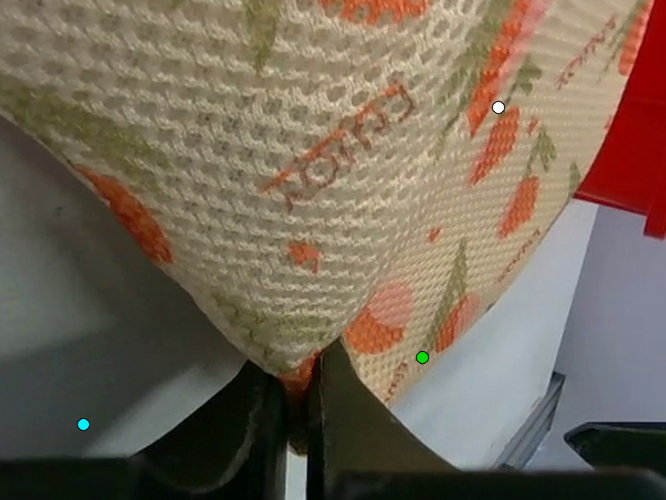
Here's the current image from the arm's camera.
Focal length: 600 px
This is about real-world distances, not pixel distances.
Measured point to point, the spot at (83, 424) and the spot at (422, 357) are 9.2 cm apart.
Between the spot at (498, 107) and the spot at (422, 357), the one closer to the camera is the spot at (498, 107).
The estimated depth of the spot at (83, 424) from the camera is 12.4 cm.
